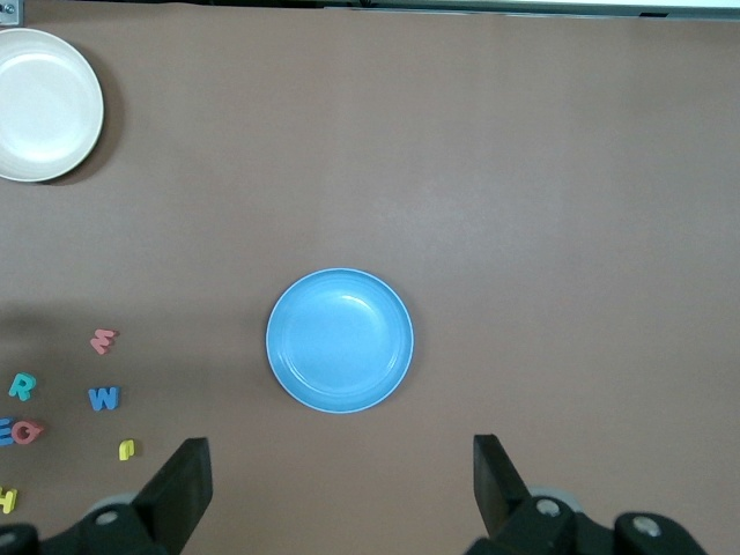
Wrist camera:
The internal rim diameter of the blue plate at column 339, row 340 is 18.5 cm.
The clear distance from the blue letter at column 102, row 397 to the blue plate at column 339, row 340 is 21.9 cm.
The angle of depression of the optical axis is 88 deg.
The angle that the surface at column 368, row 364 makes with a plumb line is 88 deg.
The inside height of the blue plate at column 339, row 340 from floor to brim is 1.5 cm.
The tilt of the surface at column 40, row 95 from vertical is 89 deg.
